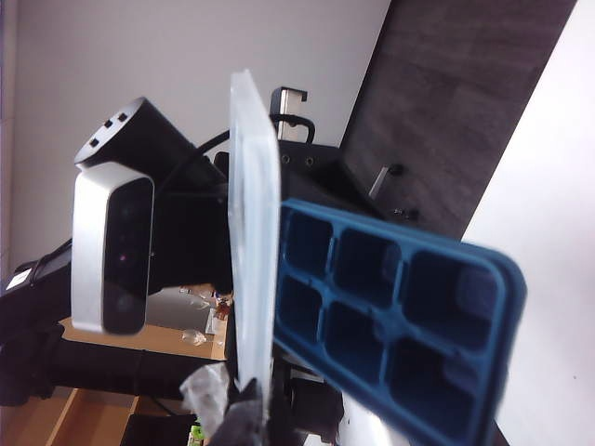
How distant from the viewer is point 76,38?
2.936m

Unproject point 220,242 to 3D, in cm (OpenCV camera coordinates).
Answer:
(-4.6, 1.2, 23.9)

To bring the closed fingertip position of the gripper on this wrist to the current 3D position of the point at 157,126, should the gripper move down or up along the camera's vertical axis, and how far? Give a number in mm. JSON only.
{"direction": "up", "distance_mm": 96}

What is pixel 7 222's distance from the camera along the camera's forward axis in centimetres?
339.7

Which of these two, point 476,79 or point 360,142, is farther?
point 360,142

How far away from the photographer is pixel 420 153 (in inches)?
89.65

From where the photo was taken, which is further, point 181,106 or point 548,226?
point 181,106

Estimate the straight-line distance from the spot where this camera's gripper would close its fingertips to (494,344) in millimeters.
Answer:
67

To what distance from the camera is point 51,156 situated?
3239 mm

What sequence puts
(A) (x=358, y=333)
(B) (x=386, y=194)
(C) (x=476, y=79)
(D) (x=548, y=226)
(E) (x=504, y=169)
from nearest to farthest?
(A) (x=358, y=333)
(D) (x=548, y=226)
(E) (x=504, y=169)
(C) (x=476, y=79)
(B) (x=386, y=194)

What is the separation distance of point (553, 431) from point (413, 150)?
2170 millimetres

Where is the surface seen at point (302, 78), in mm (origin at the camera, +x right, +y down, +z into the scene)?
(-2, -1104, 3262)

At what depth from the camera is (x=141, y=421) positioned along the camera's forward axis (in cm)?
273.4

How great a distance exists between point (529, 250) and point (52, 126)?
352.5cm

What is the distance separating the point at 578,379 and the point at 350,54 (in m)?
3.251

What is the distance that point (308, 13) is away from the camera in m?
3.070

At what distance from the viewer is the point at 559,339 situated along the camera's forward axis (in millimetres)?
341

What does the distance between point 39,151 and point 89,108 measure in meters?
0.529

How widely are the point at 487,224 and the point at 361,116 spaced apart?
3114 mm

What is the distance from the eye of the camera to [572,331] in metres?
0.330

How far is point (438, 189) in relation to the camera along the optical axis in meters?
2.017

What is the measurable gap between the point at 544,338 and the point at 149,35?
324.6 cm

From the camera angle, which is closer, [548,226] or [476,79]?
[548,226]

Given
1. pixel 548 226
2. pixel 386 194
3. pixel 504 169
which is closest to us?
pixel 548 226

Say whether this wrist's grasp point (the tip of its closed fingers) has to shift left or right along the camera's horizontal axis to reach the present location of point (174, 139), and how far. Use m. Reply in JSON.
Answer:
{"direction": "left", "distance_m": 0.074}

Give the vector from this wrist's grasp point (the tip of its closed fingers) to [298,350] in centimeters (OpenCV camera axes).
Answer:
(0.7, 1.7, 8.1)

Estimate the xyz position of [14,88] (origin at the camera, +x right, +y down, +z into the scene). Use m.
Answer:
(-2.050, -0.946, 3.007)
